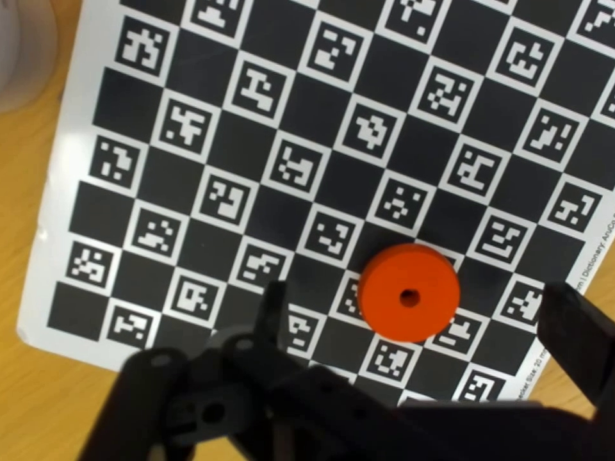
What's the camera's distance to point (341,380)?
Approximately 9.4 centimeters.
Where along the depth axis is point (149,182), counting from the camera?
16.8 centimeters from the camera.
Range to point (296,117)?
Maybe 16.1 centimeters.
